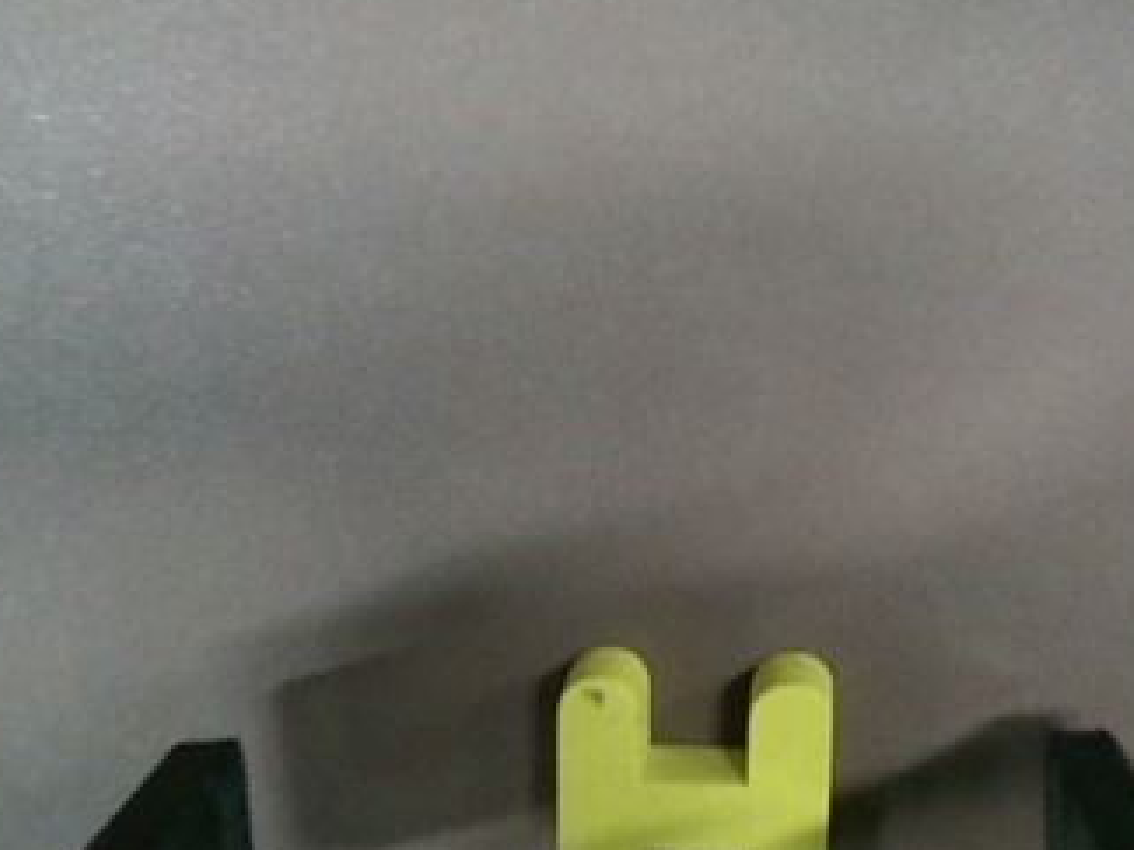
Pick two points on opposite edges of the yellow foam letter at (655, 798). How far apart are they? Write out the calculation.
Real size: about 2.9 cm
Opposite edges: (558, 795), (828, 805)
Apparent size = sqrt((828 - 558)^2 + (805 - 795)^2) = 270 px
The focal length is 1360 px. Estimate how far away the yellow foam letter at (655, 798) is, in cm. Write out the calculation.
Distance = focal length * real size / apparent size = 1360 * 2.9 / 270 = 14.6 cm
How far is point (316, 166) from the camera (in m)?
0.14
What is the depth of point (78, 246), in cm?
14.5
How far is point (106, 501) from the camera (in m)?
0.15
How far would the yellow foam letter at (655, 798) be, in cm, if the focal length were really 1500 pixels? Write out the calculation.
Distance = focal length * real size / apparent size = 1500 * 2.9 / 270 = 16.1 cm
